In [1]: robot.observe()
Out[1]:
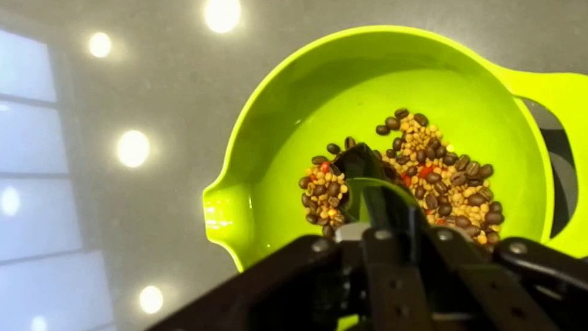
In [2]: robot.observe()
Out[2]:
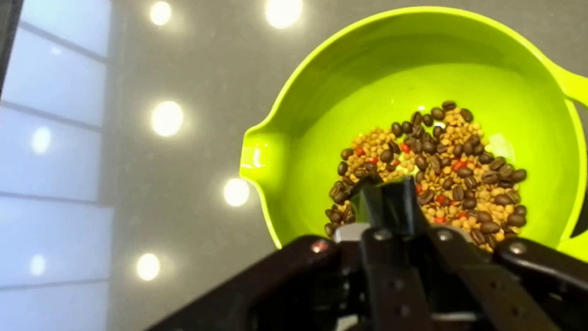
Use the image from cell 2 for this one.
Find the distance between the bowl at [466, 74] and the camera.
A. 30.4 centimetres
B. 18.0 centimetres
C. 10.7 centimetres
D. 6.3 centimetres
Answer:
A. 30.4 centimetres
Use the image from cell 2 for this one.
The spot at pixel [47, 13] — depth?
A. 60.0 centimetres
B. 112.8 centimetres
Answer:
A. 60.0 centimetres
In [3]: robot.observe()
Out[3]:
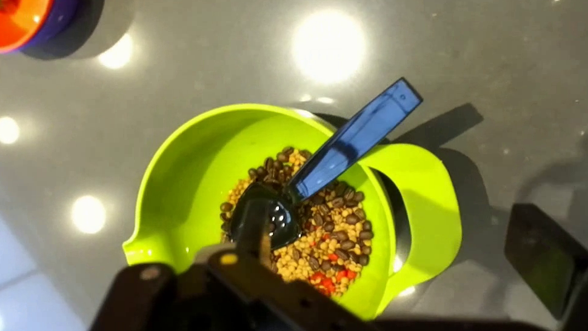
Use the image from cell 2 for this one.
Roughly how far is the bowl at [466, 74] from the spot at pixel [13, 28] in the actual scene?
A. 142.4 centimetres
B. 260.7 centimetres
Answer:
B. 260.7 centimetres
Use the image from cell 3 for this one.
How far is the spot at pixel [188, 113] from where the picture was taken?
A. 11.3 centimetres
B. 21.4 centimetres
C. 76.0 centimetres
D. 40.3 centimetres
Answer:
D. 40.3 centimetres
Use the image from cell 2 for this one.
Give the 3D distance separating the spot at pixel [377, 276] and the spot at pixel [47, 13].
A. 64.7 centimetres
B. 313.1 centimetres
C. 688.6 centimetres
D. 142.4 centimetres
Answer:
A. 64.7 centimetres
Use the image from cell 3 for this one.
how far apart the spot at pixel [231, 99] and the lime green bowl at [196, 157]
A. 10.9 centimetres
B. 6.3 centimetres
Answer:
B. 6.3 centimetres
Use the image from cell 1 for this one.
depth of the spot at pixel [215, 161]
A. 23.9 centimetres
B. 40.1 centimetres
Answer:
B. 40.1 centimetres
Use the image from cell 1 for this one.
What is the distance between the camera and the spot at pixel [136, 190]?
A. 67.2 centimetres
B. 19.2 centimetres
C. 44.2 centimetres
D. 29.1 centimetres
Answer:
C. 44.2 centimetres
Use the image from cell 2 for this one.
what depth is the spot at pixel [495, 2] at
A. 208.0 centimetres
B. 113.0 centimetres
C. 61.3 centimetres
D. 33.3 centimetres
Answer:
D. 33.3 centimetres
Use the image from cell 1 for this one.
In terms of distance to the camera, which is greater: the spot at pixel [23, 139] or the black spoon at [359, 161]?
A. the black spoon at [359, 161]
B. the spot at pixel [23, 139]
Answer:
B. the spot at pixel [23, 139]
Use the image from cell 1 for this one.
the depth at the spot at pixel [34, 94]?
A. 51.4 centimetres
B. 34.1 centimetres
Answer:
A. 51.4 centimetres
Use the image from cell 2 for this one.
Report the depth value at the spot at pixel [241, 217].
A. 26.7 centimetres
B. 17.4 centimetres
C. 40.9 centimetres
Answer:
C. 40.9 centimetres
